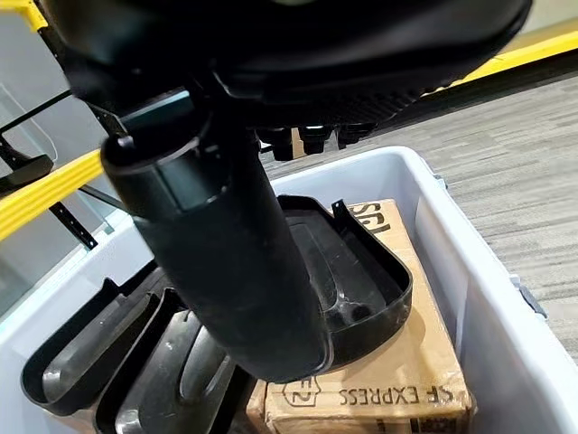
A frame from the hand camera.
camera proximity the point at (237, 268) vs the point at (311, 351) = point at (237, 268)
the point at (387, 400) z distance from camera (m) = 0.156
Euclidean the point at (236, 214)–the point at (200, 302) (m) = 0.026
the point at (222, 230) z distance from camera (m) = 0.060
depth of the point at (122, 117) (m) = 0.053
depth at the point at (200, 302) (m) = 0.069
camera range to the point at (236, 214) (m) = 0.061
straight-line distance the point at (387, 400) to the point at (222, 230) (m) = 0.155
